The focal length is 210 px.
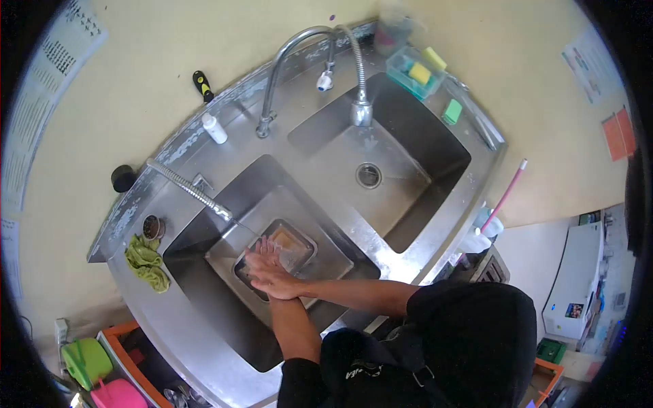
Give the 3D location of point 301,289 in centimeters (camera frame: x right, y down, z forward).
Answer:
(-4.5, 19.0, 42.9)

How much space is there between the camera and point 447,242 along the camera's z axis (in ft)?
1.68

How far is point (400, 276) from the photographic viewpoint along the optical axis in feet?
1.64

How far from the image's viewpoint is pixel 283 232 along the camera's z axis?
2.646ft

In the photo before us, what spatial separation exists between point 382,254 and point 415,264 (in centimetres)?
10.3

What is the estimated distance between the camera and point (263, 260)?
521 mm

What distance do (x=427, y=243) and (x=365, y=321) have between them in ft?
0.86

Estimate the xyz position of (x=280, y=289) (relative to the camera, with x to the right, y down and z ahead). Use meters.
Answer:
(-0.091, 0.191, 0.426)

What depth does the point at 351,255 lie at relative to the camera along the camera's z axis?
2.529 feet

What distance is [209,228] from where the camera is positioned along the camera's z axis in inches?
27.91

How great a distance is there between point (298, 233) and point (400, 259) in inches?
16.46

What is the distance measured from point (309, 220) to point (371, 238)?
0.34 metres

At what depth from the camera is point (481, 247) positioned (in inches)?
32.76

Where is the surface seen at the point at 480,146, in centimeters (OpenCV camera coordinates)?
(58.3, -20.8, 59.2)

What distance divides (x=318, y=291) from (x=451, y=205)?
0.45 meters

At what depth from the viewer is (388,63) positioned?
579 mm

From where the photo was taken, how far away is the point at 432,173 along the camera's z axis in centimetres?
78.2
